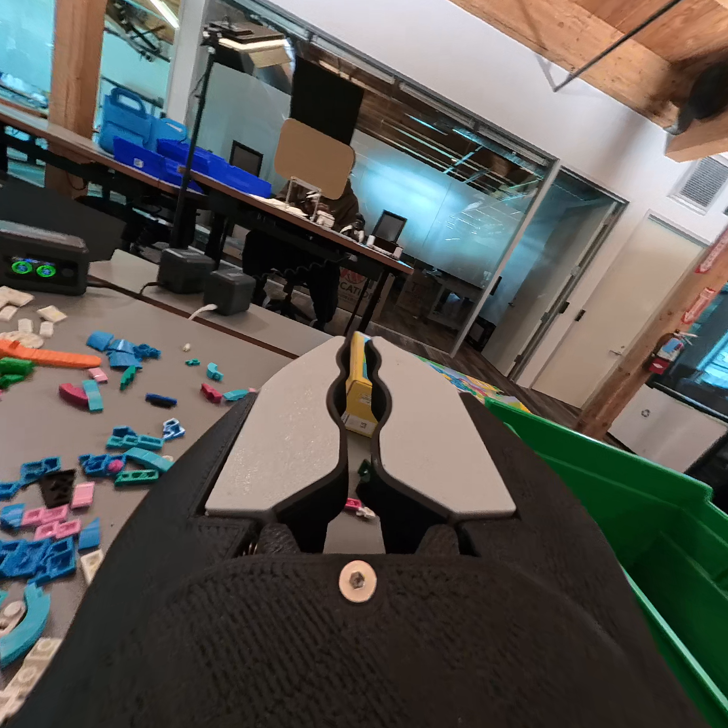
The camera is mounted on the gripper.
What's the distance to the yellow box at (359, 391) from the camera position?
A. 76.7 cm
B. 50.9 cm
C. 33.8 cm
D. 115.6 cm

C

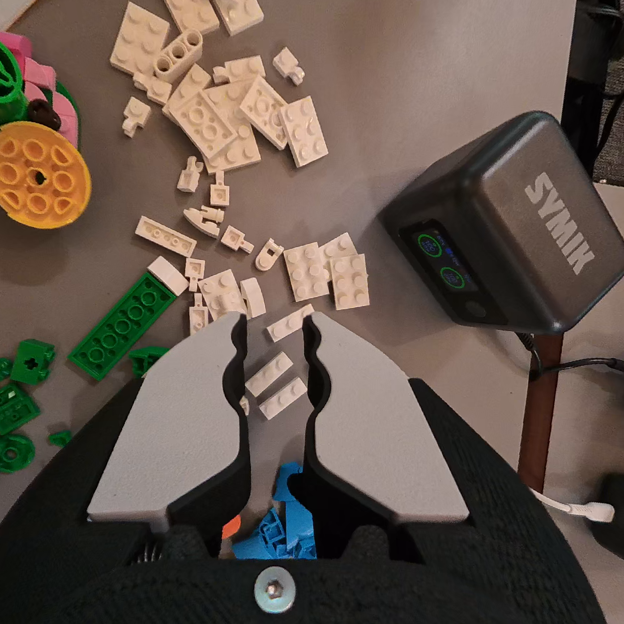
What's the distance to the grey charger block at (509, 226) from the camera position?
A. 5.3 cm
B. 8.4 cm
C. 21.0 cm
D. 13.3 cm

D

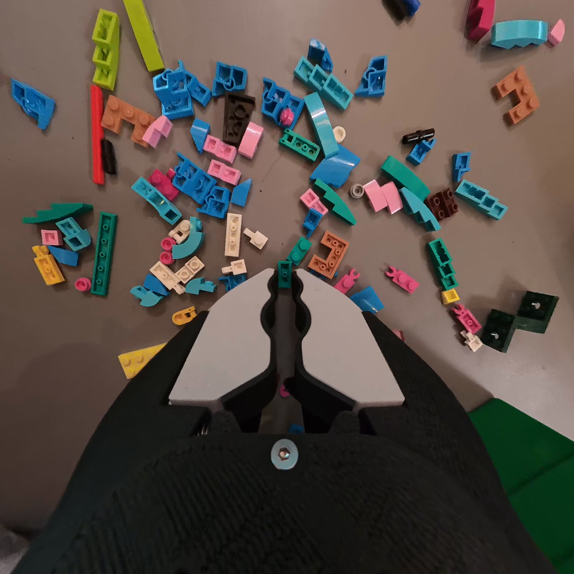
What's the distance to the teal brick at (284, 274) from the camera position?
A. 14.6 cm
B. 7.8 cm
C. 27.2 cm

A

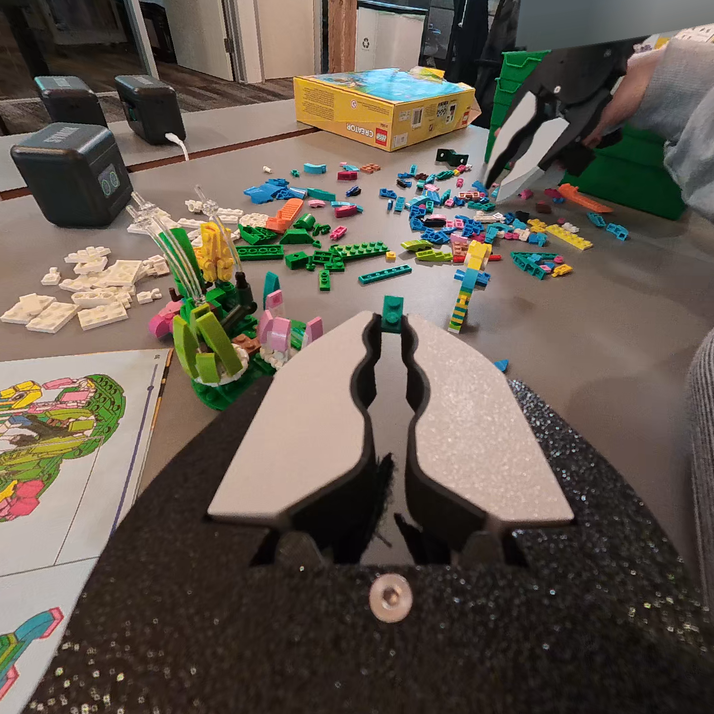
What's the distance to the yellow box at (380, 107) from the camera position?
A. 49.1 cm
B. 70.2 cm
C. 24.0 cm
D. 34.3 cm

A

